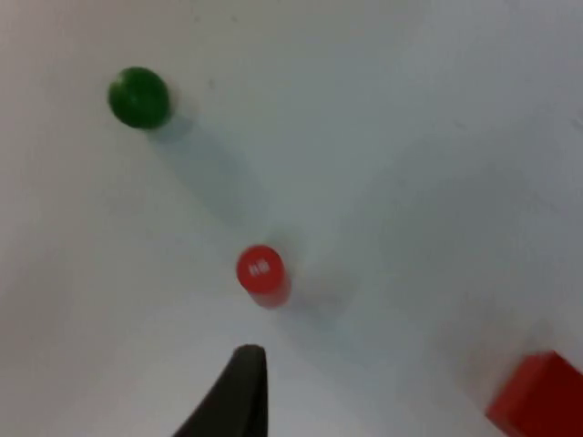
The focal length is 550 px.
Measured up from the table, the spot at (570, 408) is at two inches.
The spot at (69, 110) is zero inches above the table.
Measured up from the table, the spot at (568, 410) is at two inches.
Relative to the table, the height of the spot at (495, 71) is zero inches.
